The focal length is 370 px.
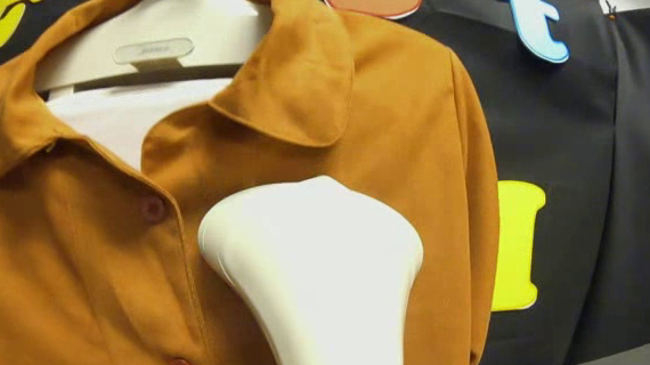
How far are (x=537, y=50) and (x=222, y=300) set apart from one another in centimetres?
88.1

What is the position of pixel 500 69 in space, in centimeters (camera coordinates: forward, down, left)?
(71.7, -30.6, -35.8)

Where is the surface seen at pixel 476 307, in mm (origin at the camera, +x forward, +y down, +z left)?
(200, 83, -92)

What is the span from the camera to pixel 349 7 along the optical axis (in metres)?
0.655

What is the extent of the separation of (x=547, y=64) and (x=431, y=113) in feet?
2.480

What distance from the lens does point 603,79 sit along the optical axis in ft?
2.564

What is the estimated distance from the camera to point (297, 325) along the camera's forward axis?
10.6 centimetres

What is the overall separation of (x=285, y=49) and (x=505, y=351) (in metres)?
0.873

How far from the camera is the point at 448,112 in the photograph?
0.219m

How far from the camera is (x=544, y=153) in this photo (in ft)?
2.427

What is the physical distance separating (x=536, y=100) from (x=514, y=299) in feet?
1.723

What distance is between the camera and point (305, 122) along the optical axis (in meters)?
0.185

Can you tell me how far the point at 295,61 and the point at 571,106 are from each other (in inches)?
33.15

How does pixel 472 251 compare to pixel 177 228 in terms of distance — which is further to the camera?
pixel 472 251

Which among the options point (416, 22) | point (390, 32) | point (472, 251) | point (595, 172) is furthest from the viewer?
point (595, 172)

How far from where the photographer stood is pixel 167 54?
190 mm

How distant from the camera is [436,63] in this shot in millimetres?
229

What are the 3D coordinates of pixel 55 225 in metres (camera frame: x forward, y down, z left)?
(0.167, 0.014, 0.149)

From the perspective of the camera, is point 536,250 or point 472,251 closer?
point 472,251

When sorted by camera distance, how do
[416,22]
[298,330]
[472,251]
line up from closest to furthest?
1. [298,330]
2. [472,251]
3. [416,22]

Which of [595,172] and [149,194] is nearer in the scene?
[149,194]

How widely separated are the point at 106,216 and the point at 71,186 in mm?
30

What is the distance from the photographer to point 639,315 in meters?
0.659
